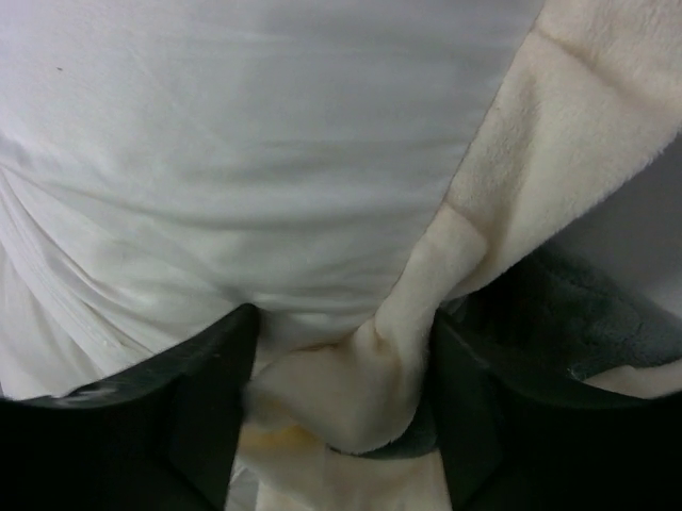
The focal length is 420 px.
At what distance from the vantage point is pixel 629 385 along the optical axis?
0.467ft

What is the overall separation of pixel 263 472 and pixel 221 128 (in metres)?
0.11

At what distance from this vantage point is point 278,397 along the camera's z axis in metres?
0.12

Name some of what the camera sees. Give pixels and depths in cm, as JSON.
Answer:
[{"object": "pillowcase", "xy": [320, 160], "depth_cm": 10.9}]

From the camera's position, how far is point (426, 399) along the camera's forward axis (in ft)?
0.46

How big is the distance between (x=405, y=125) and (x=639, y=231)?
0.13 m

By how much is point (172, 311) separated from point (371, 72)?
97 mm

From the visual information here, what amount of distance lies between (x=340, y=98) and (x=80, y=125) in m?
0.08

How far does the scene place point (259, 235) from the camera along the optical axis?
0.12m

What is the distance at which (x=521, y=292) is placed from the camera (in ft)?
0.57

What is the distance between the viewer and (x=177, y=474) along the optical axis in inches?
3.19

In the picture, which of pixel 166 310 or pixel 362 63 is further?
pixel 166 310

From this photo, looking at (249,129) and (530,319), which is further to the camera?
(530,319)

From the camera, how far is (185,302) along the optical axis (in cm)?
13.5

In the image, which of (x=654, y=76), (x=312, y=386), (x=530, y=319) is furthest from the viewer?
(x=530, y=319)

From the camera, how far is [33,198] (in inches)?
5.88

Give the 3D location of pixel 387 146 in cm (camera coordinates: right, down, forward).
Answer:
(1.2, -2.7, 10.7)

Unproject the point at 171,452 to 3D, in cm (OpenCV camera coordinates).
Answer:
(-3.2, 3.7, 7.8)
